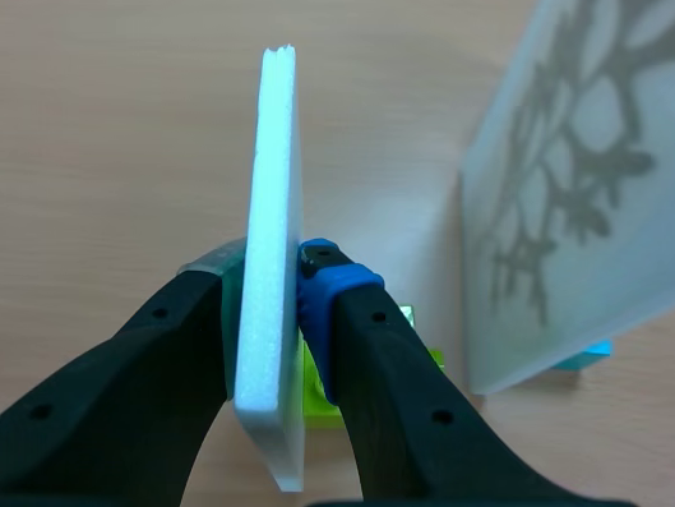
Guess how far the card @ (x=274, y=198) is from the lens. 0.089 meters.
I'd like to know the distance between the card @ (x=274, y=198) and the point at (x=75, y=445). 0.049 meters.
The point at (x=199, y=405) is how far from the camera? 0.097 meters.
Need depth of the point at (x=568, y=33) from the camera. 0.119 meters.
How far does the camera sit from the point at (x=638, y=219)? 0.090 meters.
In terms of depth, which comes first from the camera: the point at (x=75, y=445) or the point at (x=32, y=202)? The point at (x=75, y=445).
What's farther from the viewpoint: the point at (x=407, y=425) or the point at (x=19, y=230)? The point at (x=19, y=230).
